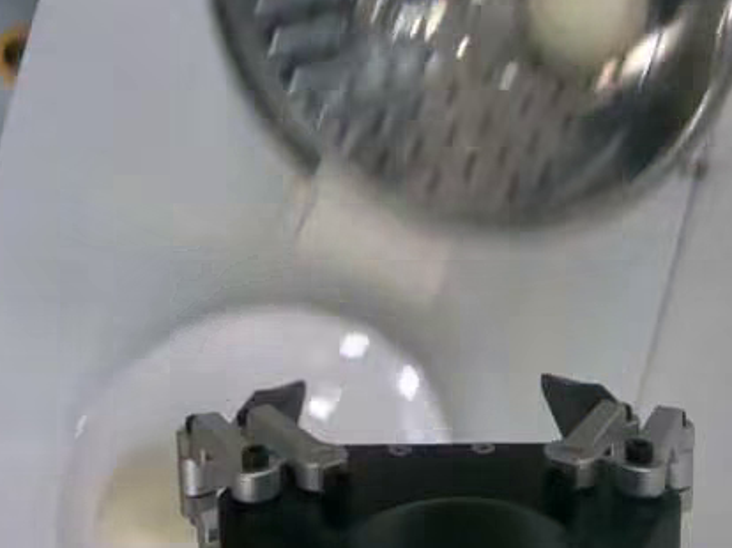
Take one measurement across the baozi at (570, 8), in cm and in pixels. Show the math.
Physical size ~ 6.8 cm
Endpoints: (527, 8), (648, 8)
Size in pixels = 648 - 527 = 121 px
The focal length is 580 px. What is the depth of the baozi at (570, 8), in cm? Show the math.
Distance from the camera = focal length * physical size / size in pixels = 580 * 6.8 / 121 = 32.6 cm
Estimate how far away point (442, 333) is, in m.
0.517
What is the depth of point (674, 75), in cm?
32.3
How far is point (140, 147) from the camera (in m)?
0.443
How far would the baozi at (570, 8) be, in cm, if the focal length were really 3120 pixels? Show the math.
Distance from the camera = focal length * physical size / size in pixels = 3120 * 6.8 / 121 = 175.3 cm
